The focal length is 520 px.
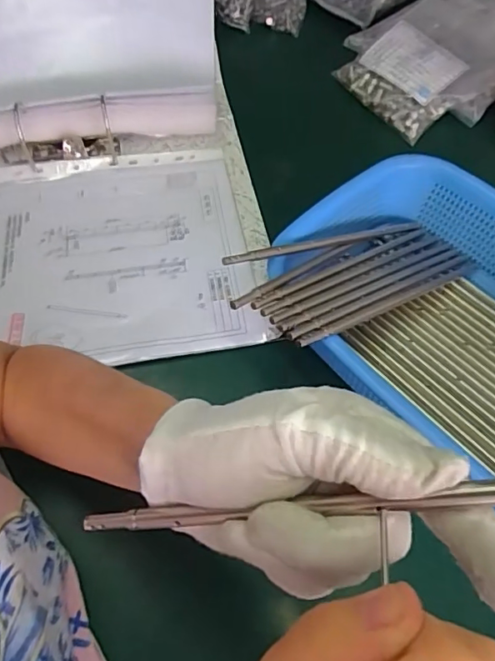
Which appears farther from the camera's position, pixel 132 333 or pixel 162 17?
pixel 162 17

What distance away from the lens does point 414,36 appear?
0.554 meters

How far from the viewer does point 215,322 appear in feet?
1.423

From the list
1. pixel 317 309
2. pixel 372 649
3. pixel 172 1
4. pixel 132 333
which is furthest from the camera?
pixel 172 1

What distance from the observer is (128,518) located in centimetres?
21.9

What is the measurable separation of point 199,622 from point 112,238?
0.312 meters

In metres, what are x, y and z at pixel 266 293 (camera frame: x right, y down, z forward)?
(0.012, -0.026, 0.354)

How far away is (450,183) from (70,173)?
0.354 metres

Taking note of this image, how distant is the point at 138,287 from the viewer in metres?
0.446

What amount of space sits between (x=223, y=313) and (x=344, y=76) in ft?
1.128

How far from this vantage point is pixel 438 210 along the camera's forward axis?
0.462m

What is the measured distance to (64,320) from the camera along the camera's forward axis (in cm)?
42.9

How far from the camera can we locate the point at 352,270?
1.333ft

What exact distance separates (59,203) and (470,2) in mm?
526

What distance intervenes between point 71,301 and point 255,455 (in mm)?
304

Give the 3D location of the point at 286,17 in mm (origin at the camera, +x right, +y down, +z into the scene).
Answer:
(48, -393, 622)

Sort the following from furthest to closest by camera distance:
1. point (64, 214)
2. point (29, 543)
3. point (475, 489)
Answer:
point (64, 214) → point (29, 543) → point (475, 489)

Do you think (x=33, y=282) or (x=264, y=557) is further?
(x=33, y=282)

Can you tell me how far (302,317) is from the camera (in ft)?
1.168

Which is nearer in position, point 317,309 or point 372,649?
point 372,649

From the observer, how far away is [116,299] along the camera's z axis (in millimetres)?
439

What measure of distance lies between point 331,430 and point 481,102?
527 mm

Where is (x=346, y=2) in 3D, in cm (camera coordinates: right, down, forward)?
(12.4, -41.3, 62.7)
